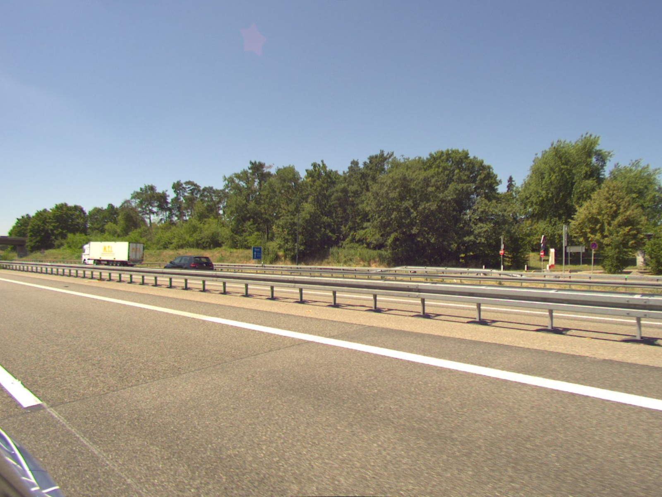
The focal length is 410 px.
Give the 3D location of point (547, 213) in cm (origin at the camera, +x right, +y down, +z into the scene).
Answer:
(3831, -592, 7175)

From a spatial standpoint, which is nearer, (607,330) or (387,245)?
(607,330)

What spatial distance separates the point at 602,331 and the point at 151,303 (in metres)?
10.7

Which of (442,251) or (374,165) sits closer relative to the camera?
(442,251)

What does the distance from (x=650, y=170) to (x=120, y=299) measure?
72.2m

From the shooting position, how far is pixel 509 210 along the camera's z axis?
48.6 metres

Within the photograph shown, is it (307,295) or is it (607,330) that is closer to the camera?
(607,330)

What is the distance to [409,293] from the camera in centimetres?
892

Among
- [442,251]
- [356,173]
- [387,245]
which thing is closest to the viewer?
[442,251]

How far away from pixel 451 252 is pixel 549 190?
21966 millimetres

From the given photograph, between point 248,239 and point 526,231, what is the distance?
4343 centimetres

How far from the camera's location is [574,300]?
6.76m

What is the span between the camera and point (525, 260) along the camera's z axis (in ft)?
166

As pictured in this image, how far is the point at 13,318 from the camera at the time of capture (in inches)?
373

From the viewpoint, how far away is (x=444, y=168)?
50.8 meters

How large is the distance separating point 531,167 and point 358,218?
97.1 feet

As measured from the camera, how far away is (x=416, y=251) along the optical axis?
168ft

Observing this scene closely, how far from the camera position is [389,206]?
54.2m

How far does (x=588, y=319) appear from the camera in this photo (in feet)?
28.1

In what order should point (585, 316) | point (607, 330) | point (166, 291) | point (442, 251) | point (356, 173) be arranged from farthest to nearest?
point (356, 173)
point (442, 251)
point (166, 291)
point (585, 316)
point (607, 330)

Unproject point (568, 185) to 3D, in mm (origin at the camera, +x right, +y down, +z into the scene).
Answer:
(34673, -8939, 58951)

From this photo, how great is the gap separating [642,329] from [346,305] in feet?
20.6

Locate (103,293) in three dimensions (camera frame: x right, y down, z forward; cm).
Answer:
(-780, 152, 1446)
